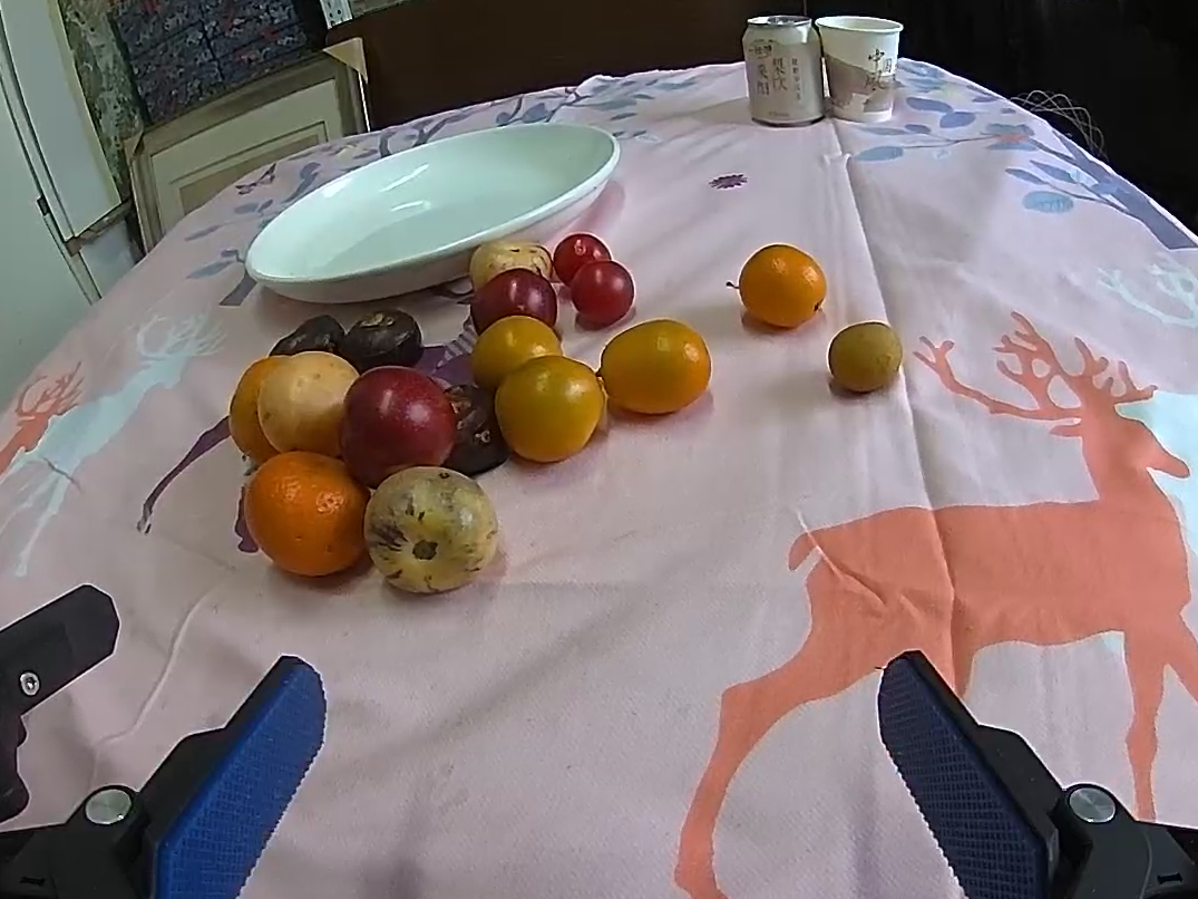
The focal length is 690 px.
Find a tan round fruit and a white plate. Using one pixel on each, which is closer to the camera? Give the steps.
Tan round fruit: at (430, 519), depth ~ 19.5 cm
White plate: at (399, 222), depth ~ 45.6 cm
Depths: 19.5 < 45.6
Closer to the camera: tan round fruit
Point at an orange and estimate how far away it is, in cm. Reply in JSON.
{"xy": [300, 499], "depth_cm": 20.8}
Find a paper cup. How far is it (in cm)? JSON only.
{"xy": [857, 46], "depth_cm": 43.7}
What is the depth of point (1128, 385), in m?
0.22
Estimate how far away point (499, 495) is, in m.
0.24
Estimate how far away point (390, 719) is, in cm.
18.1
